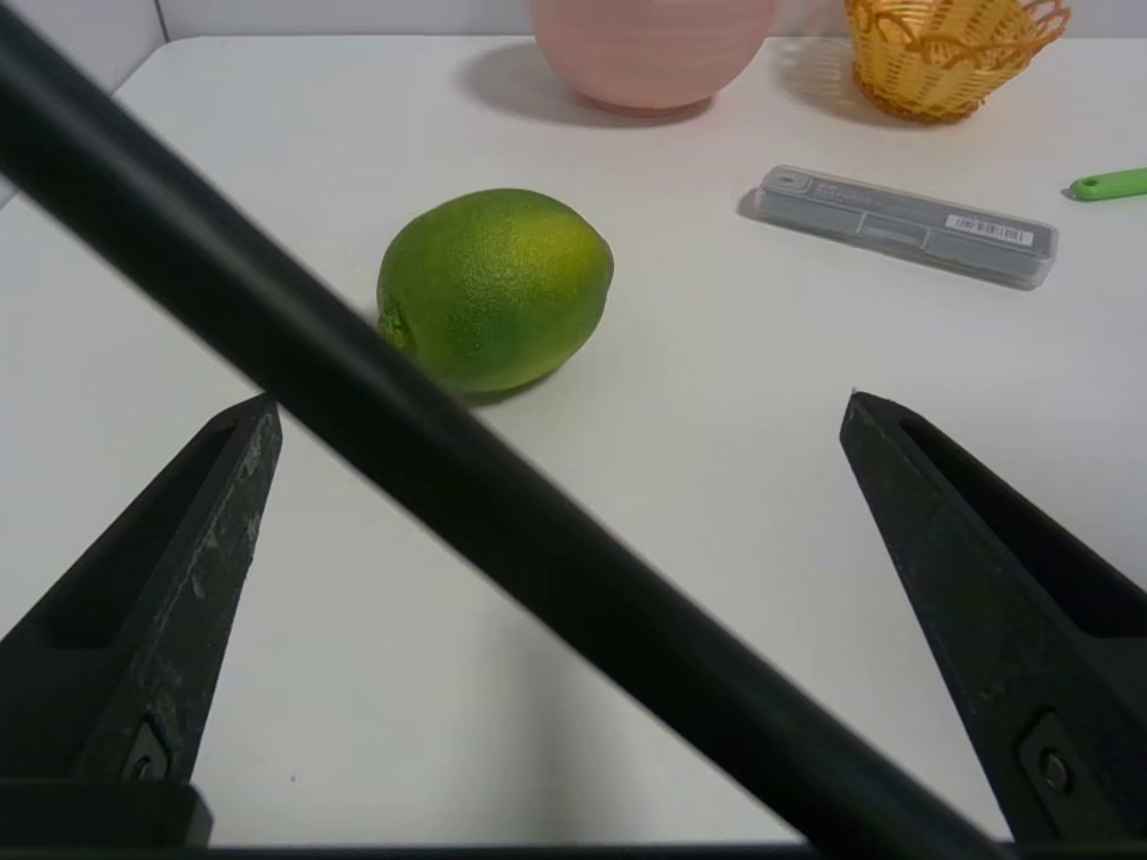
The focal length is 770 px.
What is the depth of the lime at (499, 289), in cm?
24.9
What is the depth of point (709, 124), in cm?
44.8
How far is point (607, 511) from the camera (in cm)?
23.6
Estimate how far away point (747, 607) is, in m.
0.211
